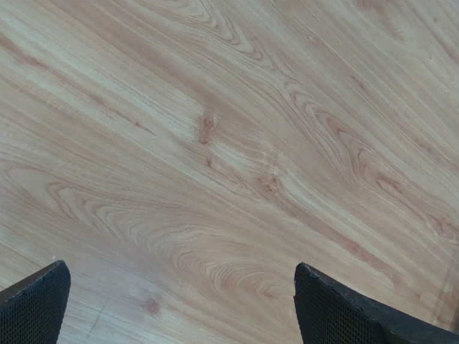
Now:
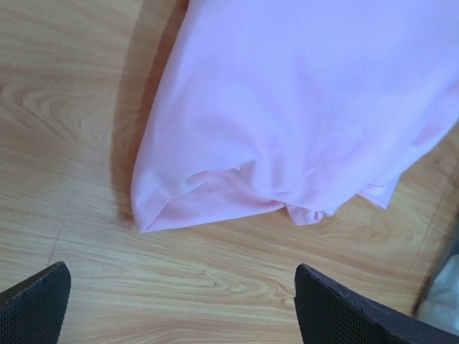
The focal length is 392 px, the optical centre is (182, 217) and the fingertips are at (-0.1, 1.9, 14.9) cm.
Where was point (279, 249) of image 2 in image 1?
out of view
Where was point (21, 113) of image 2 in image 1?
[94, 219]
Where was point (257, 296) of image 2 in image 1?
out of view
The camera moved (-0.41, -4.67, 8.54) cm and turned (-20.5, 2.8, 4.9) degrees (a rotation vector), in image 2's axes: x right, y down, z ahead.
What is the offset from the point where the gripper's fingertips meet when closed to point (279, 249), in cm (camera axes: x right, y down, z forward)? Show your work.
In image 1: out of view, so can't triangulate
Estimated depth ≈ 34.6 cm
Right of the camera = (x - centre x) * depth / focal length = (279 - 182) * 34.6 / 392 = 8.6 cm
Down from the camera = (y - centre y) * depth / focal length = (249 - 217) * 34.6 / 392 = 2.8 cm
Offset = (right, down, depth) - fingertips = (8.6, 2.8, 34.6) - (-0.1, 1.9, 14.9) = (8.7, 0.9, 19.7) cm
Between the fingers? no
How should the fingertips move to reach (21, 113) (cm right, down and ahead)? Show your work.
In image 1: (94, 219)
Lens distortion: small
Without the rotation = (94, 219) rotated by (20.5, -2.8, -4.9) degrees = (61, 81)
Parallax in x = 61 - 21 = 40 px
Pixels from centre = 61 - 182 = -121 px
Depth = (focal length * move right - pixels from centre * move ahead) / parallax = (392 * (-0.41) - (-121) * 8.54) / 40 = (-160.72 - (-1033.34)) / 40 = 872.62 / 40 = 21.8 cm
Right of the camera = (x - centre x) * depth / focal length = (21 - 182) * 21.8 / 392 = -9.0 cm
Down from the camera = (y - centre y) * depth / focal length = (113 - 217) * 21.8 / 392 = -5.8 cm
Offset = (right, down, depth) - fingertips = (-9.0, -5.8, 21.8) - (-0.1, 1.9, 14.9) = (-8.9, -7.7, 6.9) cm
Between the fingers? no
